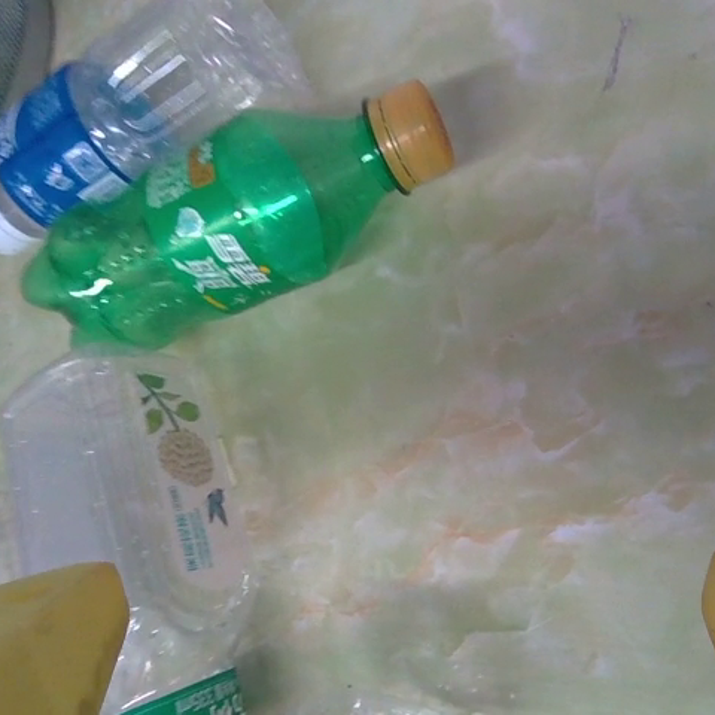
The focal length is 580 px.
Which direction, right or left, in the camera's frame, would you tell someone to slide the gripper so it sits level with the green bottle at (246, 219) side to side?
Answer:
left
If you cut out the orange cap at (405, 119) and the green bottle at (246, 219) and pasted them in a row keeping their left-to-right order, which would be leftmost, the orange cap at (405, 119) or the green bottle at (246, 219)?
Answer:
the green bottle
